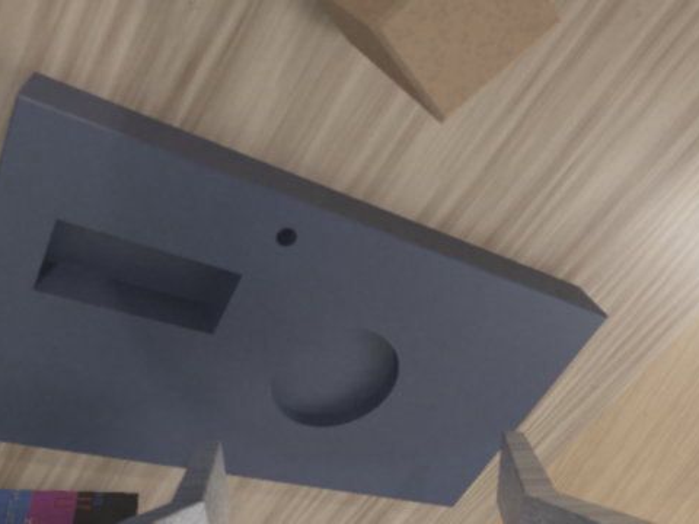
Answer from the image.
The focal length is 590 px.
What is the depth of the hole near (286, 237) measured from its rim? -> 5 millimeters
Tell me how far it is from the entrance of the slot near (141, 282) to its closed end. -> 12 millimeters
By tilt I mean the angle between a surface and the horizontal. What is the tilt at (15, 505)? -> 90°
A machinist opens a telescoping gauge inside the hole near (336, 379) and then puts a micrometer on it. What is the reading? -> 34 millimeters
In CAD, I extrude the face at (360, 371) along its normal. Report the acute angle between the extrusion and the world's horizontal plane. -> 90°
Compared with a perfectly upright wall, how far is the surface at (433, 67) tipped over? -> 90°
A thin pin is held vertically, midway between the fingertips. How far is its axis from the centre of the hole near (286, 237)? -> 56 millimeters
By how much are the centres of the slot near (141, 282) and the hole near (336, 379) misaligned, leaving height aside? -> 56 millimeters
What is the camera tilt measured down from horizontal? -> 55°
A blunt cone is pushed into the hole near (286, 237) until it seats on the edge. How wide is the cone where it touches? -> 5 millimeters
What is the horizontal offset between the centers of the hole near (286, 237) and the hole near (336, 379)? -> 45 millimeters
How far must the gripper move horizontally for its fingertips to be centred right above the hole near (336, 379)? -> 12 millimeters
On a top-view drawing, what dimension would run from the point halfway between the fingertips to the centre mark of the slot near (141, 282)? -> 65 millimeters
